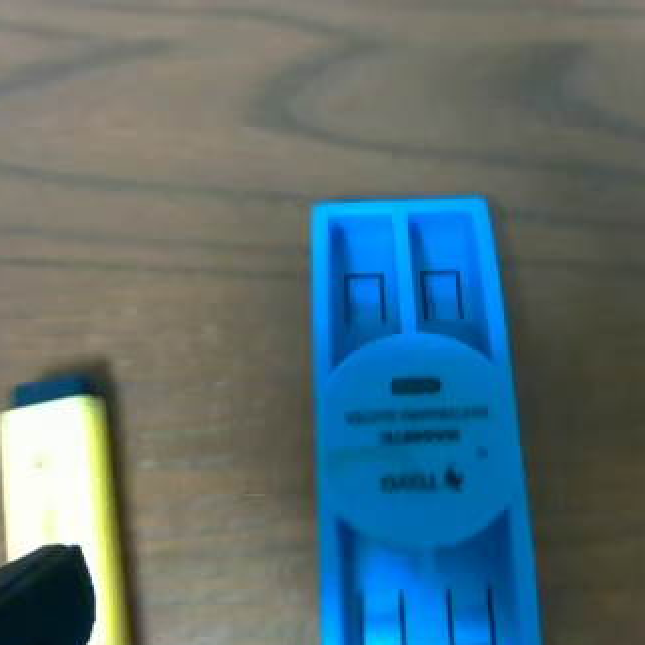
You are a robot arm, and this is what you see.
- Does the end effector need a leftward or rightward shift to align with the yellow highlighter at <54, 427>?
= left
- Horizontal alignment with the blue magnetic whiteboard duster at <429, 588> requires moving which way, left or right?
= right
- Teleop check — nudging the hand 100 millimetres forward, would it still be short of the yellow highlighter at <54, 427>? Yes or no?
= No.
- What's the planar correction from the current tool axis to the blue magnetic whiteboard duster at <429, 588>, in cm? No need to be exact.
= right: 1, then down: 5
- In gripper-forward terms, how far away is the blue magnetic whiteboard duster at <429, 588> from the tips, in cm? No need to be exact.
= 5
